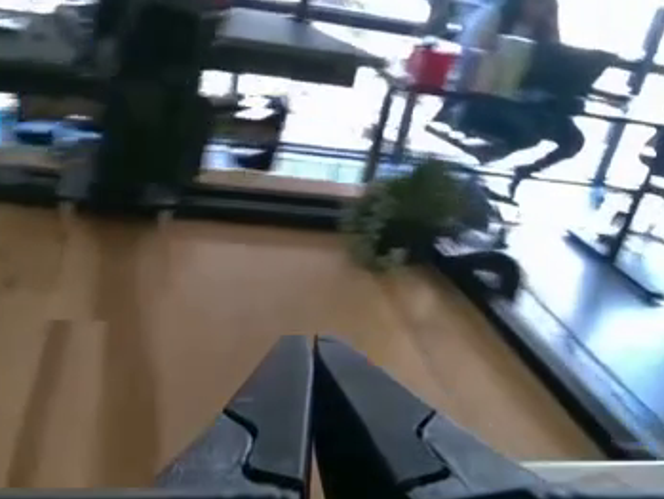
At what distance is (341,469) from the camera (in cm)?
8.2

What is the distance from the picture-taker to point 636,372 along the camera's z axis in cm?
258.5

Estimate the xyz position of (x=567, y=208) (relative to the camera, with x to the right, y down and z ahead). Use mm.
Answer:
(1467, -257, 4079)

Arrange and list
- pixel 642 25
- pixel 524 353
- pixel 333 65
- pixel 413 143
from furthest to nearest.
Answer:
pixel 642 25 > pixel 413 143 > pixel 333 65 > pixel 524 353

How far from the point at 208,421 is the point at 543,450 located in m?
0.245

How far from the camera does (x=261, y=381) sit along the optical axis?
0.082 m

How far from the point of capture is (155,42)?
381mm

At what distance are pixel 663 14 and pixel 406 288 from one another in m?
4.193

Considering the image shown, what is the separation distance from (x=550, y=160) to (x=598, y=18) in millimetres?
1157

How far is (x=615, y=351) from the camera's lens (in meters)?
2.695

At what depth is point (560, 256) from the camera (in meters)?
3.570

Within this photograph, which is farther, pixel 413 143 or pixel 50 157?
pixel 413 143

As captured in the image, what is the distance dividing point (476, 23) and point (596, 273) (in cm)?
145.9

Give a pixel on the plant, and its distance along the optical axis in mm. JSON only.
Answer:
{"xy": [411, 208], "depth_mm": 678}

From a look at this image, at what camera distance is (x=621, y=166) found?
4.245m

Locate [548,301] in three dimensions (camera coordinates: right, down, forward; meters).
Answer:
(0.996, 0.245, 3.002)

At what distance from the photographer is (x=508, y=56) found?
8.346 feet

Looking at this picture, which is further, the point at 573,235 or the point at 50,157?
the point at 573,235
